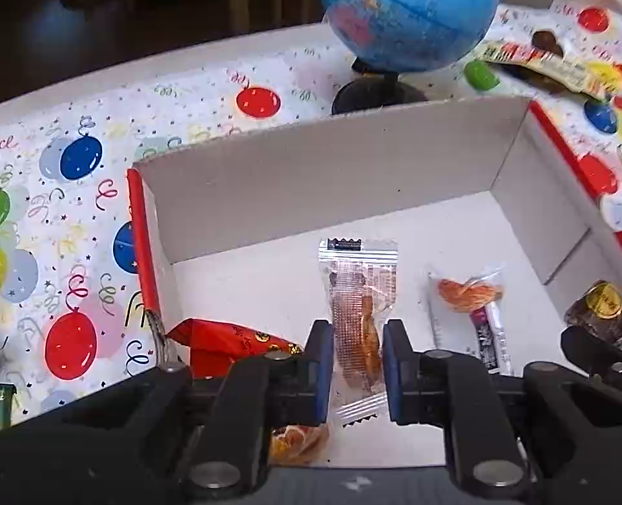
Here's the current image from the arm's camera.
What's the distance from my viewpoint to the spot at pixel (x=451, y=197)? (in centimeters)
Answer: 38.7cm.
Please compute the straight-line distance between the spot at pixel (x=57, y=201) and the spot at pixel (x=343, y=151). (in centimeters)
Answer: 25.1cm.
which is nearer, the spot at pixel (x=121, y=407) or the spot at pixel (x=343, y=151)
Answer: The spot at pixel (x=121, y=407).
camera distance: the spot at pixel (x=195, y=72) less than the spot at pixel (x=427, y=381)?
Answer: No.
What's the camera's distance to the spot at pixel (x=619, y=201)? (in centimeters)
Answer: 38.9cm.
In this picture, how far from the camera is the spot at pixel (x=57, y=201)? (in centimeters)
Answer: 37.6cm.
